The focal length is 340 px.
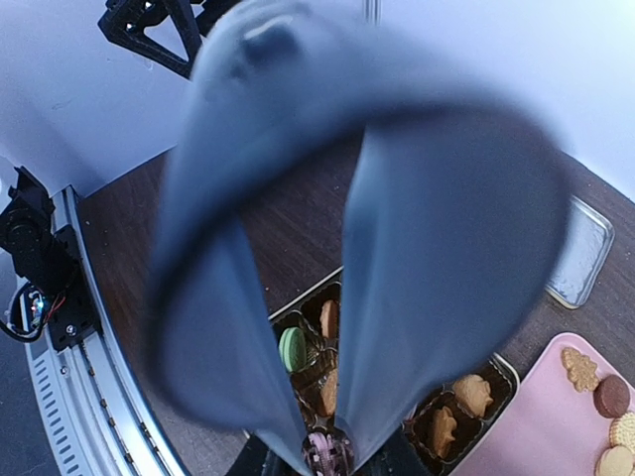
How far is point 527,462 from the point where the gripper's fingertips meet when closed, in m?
0.256

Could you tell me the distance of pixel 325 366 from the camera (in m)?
0.245

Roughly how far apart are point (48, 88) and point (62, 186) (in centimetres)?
17.8

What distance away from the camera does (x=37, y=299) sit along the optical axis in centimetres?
32.9

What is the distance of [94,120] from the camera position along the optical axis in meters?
0.441

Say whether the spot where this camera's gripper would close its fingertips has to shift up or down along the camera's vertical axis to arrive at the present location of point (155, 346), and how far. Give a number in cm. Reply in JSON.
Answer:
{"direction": "down", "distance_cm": 5.8}

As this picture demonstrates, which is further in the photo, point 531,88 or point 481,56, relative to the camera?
point 481,56

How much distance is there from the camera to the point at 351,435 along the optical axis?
72 millimetres

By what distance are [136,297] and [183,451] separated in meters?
0.180

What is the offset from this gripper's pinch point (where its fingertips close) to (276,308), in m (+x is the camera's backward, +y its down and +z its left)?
(-0.233, 0.018, 0.047)

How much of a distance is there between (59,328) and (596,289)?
25.28 inches

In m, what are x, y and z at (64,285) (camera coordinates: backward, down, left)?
(-0.324, 0.060, 0.314)

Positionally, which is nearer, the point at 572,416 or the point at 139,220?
the point at 572,416

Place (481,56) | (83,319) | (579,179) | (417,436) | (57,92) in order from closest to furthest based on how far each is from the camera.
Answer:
(417,436) < (83,319) < (57,92) < (579,179) < (481,56)

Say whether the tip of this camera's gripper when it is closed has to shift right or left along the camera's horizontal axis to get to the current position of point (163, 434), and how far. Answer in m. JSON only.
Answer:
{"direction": "left", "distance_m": 0.145}

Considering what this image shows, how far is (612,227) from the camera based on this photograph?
366 mm

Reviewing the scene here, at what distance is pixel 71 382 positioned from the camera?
26.5cm

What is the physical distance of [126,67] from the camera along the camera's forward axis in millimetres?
423

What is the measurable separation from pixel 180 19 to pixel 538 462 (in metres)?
0.438

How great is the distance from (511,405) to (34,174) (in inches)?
28.64

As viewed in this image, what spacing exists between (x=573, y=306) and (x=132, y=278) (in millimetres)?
511

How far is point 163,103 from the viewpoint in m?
0.499

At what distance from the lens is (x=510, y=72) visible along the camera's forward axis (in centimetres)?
51.2

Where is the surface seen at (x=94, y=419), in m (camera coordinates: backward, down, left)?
(-0.244, 0.181, 0.224)

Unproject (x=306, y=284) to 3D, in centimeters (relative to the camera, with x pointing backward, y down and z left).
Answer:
(-34.4, 5.0, 1.7)

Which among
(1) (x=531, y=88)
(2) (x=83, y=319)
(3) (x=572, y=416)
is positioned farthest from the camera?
(1) (x=531, y=88)

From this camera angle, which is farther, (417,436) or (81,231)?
(81,231)
